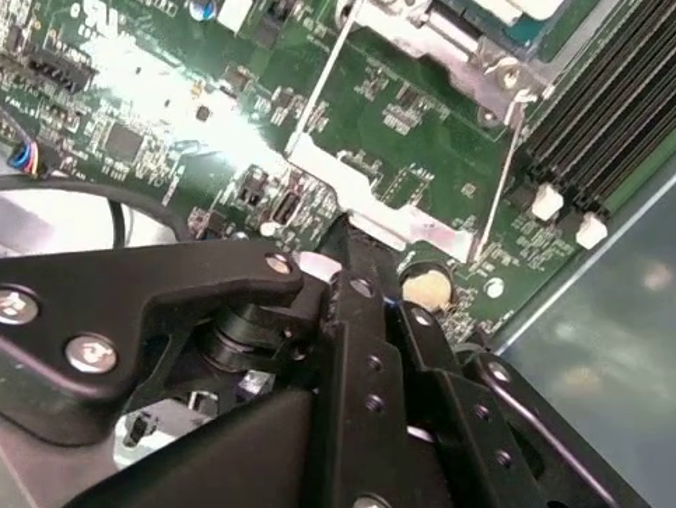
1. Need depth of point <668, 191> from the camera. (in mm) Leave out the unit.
193
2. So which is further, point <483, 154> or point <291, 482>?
point <483, 154>
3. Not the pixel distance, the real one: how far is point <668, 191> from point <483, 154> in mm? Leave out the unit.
64
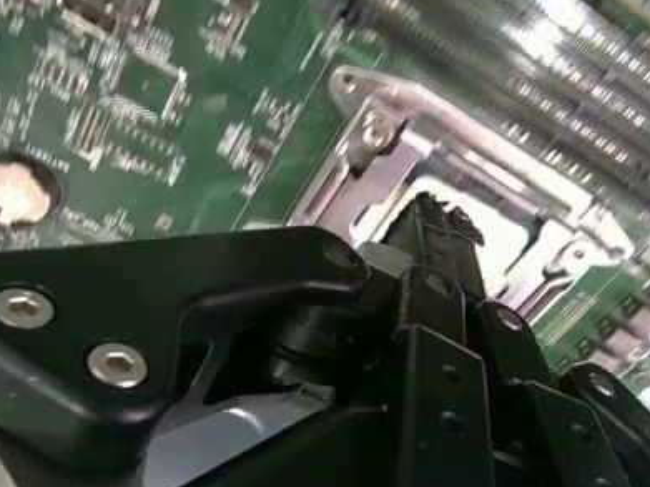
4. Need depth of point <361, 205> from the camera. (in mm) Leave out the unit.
187
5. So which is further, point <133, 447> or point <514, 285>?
point <514, 285>
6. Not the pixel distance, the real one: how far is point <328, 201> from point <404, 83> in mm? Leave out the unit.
39
